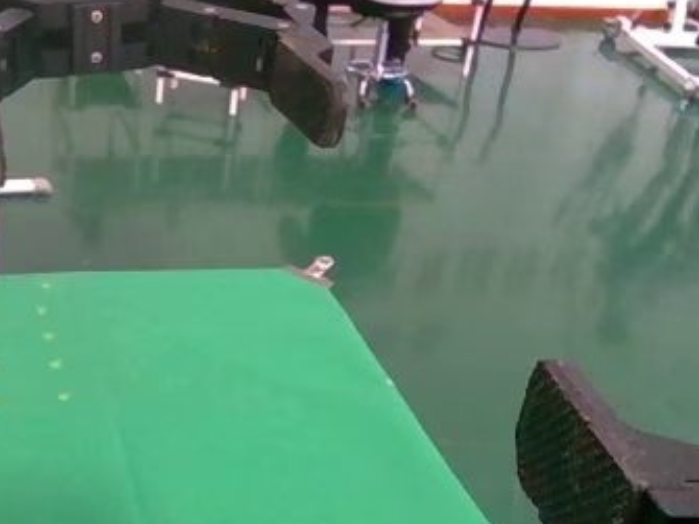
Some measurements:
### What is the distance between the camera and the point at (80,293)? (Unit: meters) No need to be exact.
I'd estimate 1.18 m.

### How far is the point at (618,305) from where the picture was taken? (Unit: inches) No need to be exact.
Close to 101 in.

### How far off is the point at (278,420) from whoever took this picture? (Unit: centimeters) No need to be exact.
The depth is 99 cm.

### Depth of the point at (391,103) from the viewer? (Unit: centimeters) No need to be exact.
The depth is 374 cm.

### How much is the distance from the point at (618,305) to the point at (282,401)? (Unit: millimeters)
Close to 1737 mm.

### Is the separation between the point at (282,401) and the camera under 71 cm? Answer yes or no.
No

